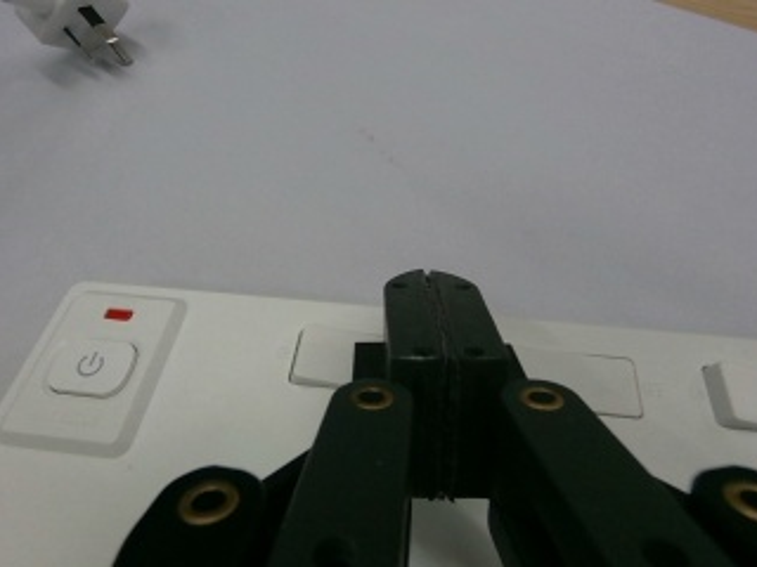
**If you ran a tape measure from the lens to each object, which of the power button seen at <93, 365> or the plug would give the larger reading?**
the plug

**If the lens is focused on the power button seen at <93, 365>, should I tell the photographer to turn the focus farther or nearer to sharpen the plug?**
farther

**After a pan to centre the plug that goes twice as far as needed, on which side of centre does the plug end up, right or left?**
right

**Someone sees this photo reflected in a mirror. Which half, right or left, should they look at to find the plug?**
right

